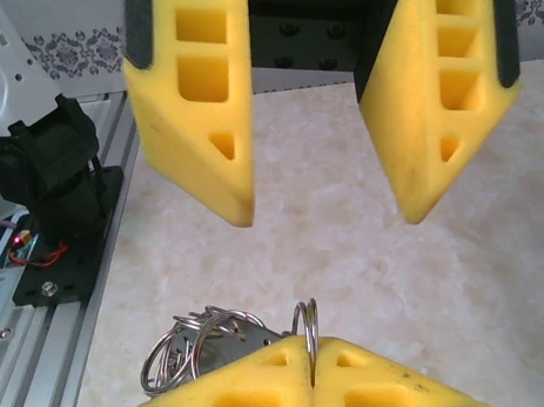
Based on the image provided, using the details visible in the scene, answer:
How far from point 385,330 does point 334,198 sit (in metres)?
0.173

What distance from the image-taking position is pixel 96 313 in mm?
438

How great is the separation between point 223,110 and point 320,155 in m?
0.487

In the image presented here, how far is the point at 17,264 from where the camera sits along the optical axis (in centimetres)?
48.6

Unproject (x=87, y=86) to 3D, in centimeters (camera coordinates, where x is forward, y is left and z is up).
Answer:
(76.0, 29.4, 18.9)

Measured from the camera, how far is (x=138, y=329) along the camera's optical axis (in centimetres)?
41.7

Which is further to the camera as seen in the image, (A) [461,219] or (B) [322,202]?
(B) [322,202]

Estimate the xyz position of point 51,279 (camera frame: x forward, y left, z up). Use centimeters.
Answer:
(46.1, 21.0, -7.3)

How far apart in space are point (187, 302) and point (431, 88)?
0.368 m

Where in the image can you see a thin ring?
(309,320)

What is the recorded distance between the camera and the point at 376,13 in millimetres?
136

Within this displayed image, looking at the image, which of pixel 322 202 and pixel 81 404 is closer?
pixel 81 404

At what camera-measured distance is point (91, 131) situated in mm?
451

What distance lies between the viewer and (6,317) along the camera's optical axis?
17.52 inches

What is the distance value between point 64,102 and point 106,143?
228 millimetres

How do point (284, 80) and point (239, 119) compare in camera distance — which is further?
point (284, 80)

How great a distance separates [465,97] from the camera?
109 mm

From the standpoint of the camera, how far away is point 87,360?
400 mm
